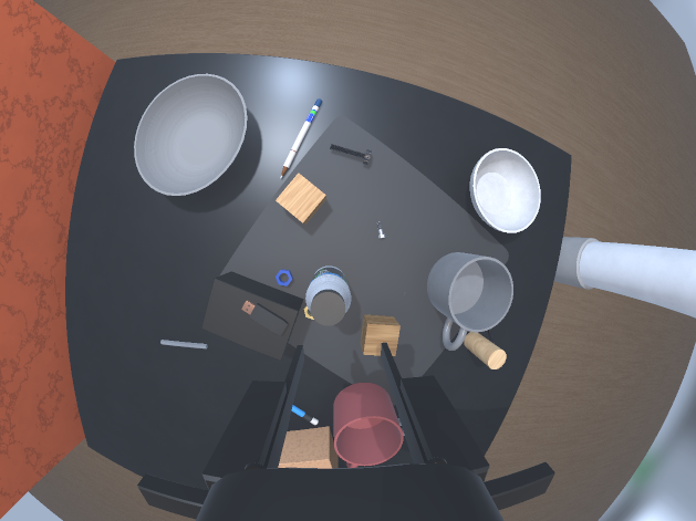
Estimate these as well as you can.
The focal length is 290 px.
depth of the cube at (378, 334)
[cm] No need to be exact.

Looks like 34 cm.

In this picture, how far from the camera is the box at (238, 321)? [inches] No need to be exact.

Estimated at 12 in.

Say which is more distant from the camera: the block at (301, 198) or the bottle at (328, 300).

Farther: the block

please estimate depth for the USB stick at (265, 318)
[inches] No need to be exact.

It's about 12 in away.

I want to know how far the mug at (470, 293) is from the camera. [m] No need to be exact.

Roughly 0.38 m.

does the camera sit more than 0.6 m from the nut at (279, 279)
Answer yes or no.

No

